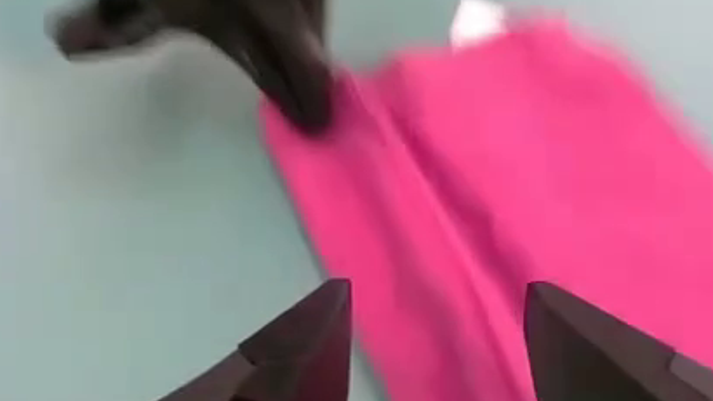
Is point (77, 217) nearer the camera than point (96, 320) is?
nope
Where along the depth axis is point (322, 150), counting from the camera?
10.4 inches
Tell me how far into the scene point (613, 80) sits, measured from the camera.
10.9 inches
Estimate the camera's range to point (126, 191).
10.1 inches
